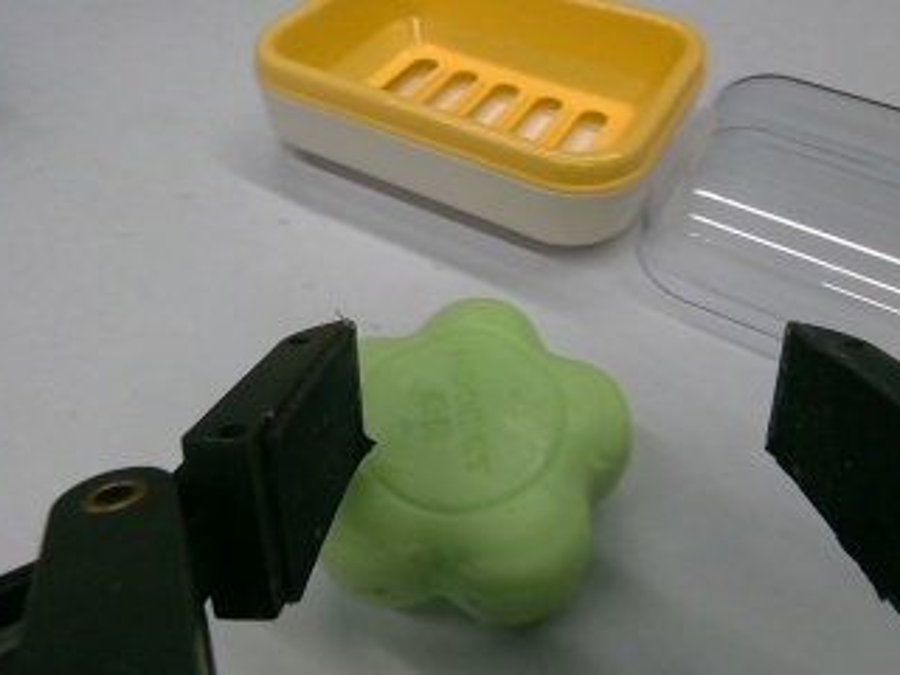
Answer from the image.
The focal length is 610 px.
Input: hey, quick one: if someone slid the yellow soap dish at pixel x=482, y=105 over to the soap bar, would it be getting closer to the camera or farther from it?
Output: Closer.
Input: which way does the soap bar move in the image to get to the yellow soap dish at pixel x=482, y=105, up or down?
Output: Up.
Input: Is the soap bar thinner than 70 mm across? Answer yes or no.
Output: Yes.
